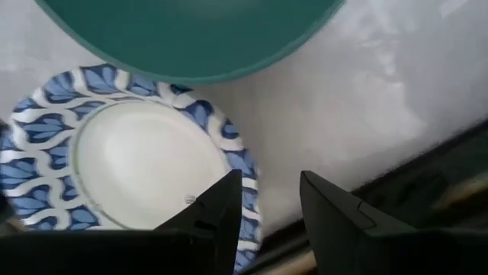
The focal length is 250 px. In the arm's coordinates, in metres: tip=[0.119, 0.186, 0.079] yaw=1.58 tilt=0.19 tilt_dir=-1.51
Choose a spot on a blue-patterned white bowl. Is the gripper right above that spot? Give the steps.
Blue-patterned white bowl: pixel (53, 205)
Spot straight below the gripper: (280, 122)
Offset right in the picture ≈ -0.170 m
Offset up in the picture ≈ -0.061 m
Picture right, in the arm's axes = (cos(yaw), sin(yaw)) = (cos(1.58), sin(1.58)) = (-0.009, 1.000)
Picture up, in the arm's axes = (-sin(yaw), cos(yaw)) = (-1.000, -0.009)
Move = offset right × picture right + offset up × picture up = -0.170 × (-0.009, 1.000) + (-0.061) × (-1.000, -0.009) = (0.063, -0.169) m
Goal = tip + move = (0.119, 0.186) + (0.063, -0.169) = (0.182, 0.017) m
Length of the move = √(0.063² + (-0.169)²) = 0.180 m
Lined up (within 0.02 m)? 0.180 ≥ 0.02, so no
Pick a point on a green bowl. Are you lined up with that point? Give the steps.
Green bowl: pixel (180, 41)
Spot straight below the gripper: (280, 122)
Offset right in the picture ≈ -0.054 m
Offset up in the picture ≈ 0.058 m
Picture right, in the arm's axes = (cos(yaw), sin(yaw)) = (cos(1.58), sin(1.58)) = (-0.009, 1.000)
Picture up, in the arm's axes = (-sin(yaw), cos(yaw)) = (-1.000, -0.009)
Move = offset right × picture right + offset up × picture up = -0.054 × (-0.009, 1.000) + 0.058 × (-1.000, -0.009) = (-0.058, -0.055) m
Goal = tip + move = (0.119, 0.186) + (-0.058, -0.055) = (0.061, 0.131) m
Length of the move = √((-0.058)² + (-0.055)²) = 0.080 m
Lined up (within 0.02 m)? 0.080 ≥ 0.02, so no
